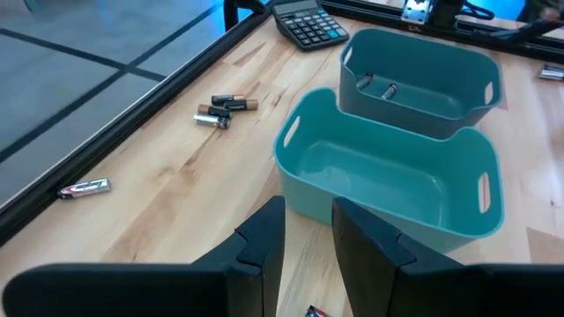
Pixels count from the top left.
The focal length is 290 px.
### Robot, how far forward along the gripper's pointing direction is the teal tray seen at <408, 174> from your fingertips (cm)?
22.8cm.

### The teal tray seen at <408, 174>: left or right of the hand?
Right.

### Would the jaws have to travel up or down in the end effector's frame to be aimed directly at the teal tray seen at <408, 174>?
Down.

